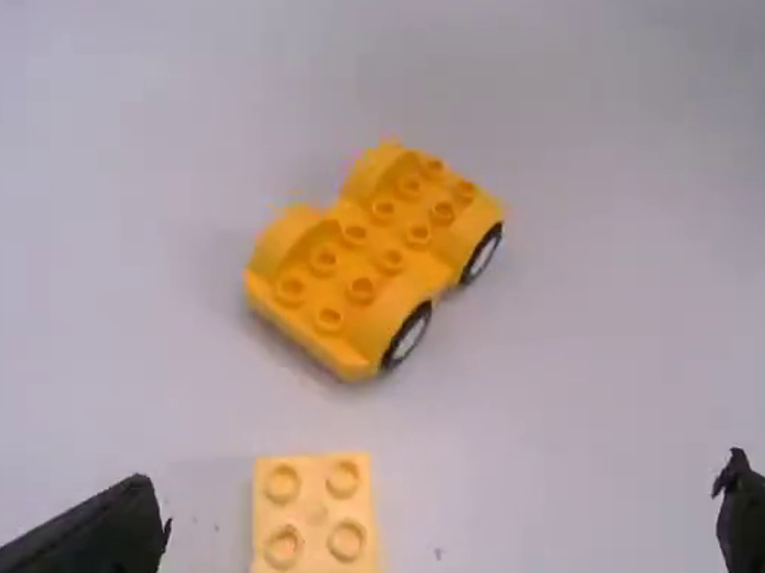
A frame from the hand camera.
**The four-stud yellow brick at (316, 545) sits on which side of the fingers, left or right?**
Left.

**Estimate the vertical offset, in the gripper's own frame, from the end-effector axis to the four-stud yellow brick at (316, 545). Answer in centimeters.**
Down by 4.9 centimeters.

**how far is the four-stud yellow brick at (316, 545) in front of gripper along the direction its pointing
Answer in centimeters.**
Around 3.2 centimeters.

